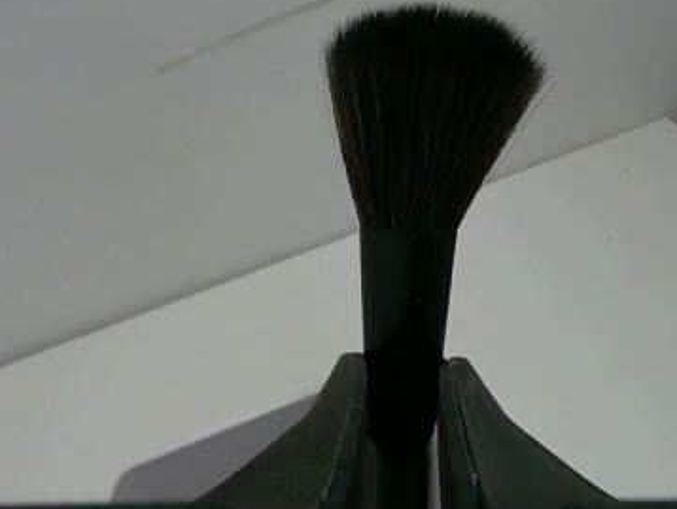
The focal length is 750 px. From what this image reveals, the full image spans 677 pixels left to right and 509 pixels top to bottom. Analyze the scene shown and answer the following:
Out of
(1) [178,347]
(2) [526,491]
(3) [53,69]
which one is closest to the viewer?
(2) [526,491]

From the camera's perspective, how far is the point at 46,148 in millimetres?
388

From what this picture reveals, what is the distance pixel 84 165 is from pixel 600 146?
30.9 cm

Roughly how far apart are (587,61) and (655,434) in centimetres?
23.3

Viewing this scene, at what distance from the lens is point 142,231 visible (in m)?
0.43

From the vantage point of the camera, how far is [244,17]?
37.6 centimetres

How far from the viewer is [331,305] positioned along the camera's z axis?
0.42 metres

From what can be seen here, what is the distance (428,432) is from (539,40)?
0.34 m

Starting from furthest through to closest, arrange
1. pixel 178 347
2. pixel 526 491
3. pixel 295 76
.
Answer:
pixel 178 347 → pixel 295 76 → pixel 526 491

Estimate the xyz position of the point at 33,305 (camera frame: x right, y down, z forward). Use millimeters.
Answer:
(-170, 29, 437)

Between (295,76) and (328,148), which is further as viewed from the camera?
(328,148)

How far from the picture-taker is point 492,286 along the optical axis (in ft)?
1.31

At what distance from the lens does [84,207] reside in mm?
411

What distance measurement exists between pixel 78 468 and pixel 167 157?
16.3cm

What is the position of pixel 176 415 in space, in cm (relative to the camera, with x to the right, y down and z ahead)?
(-8.2, 8.2, 38.8)

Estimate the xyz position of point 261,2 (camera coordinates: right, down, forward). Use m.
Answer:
(-0.037, -0.124, 0.373)

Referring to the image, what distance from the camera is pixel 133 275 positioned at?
0.44m

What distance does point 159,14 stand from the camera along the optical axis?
36.6cm

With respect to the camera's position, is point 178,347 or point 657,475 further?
point 178,347

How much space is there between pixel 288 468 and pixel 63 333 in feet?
1.29

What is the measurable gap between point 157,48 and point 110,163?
67 mm

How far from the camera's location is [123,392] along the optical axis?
0.41 metres

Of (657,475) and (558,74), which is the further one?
(558,74)
